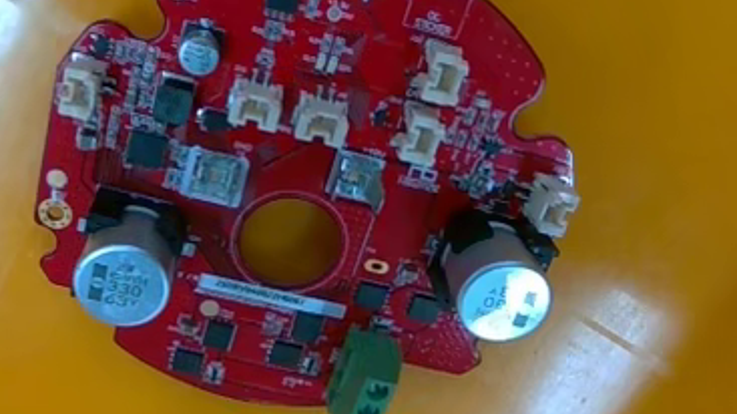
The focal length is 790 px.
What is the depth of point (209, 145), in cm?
13.6
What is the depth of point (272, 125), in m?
0.127
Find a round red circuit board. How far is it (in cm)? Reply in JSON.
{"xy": [304, 185], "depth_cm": 13.9}
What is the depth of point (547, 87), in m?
0.146
